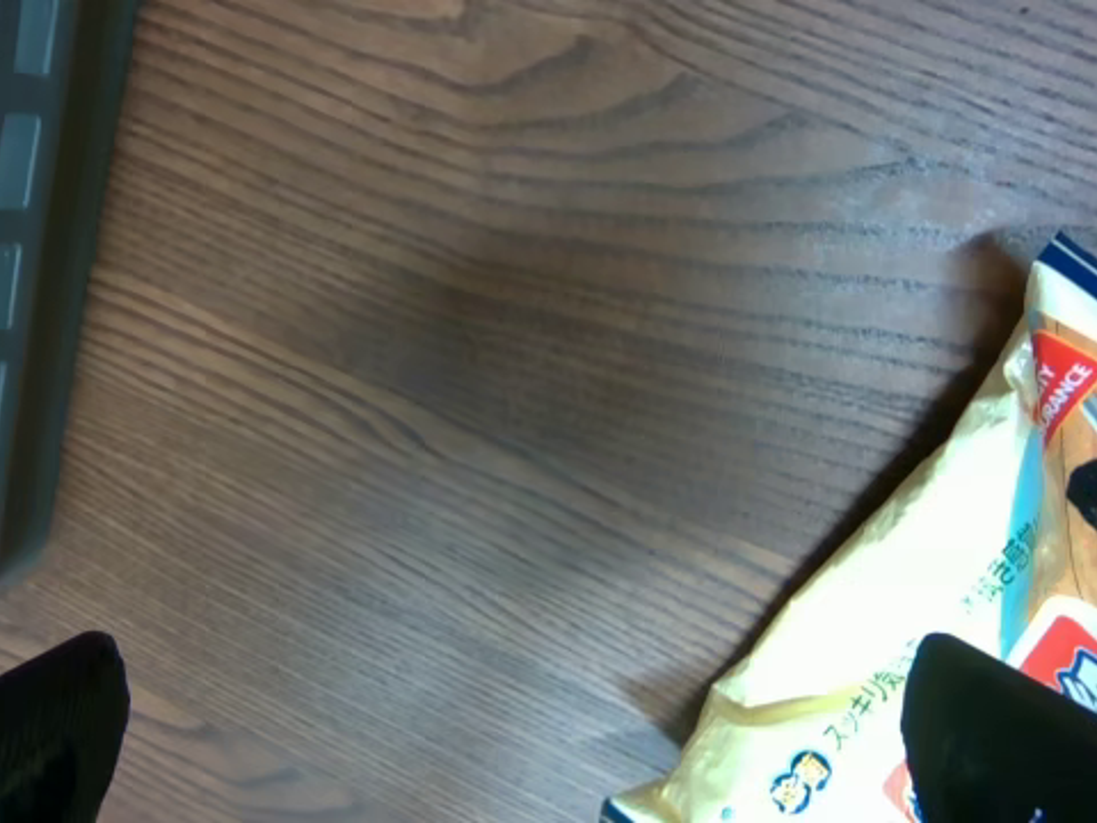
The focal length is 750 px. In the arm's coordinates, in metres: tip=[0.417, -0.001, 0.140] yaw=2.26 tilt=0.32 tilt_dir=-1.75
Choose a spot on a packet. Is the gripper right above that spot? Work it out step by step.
Packet: pixel (1043, 547)
Going straight down, the gripper lands at: (594, 425)
Gap right in the picture ≈ 0.118 m
Gap up in the picture ≈ -0.018 m
Picture right, in the arm's axes = (cos(yaw), sin(yaw)) = (cos(2.26), sin(2.26)) = (-0.636, 0.772)
Picture up, in the arm's axes = (-sin(yaw), cos(yaw)) = (-0.772, -0.636)
Move = gap right · picture right + gap up · picture up = 0.118 · (-0.636, 0.772) + (-0.018) · (-0.772, -0.636) = (-0.061, 0.103) m
Target = tip + move = (0.417, -0.001) + (-0.061, 0.103) = (0.356, 0.102) m
Length of the move = √((-0.061)² + 0.103²) = 0.120 m
Lined up (within 0.02 m)? 0.120 ≥ 0.02, so no
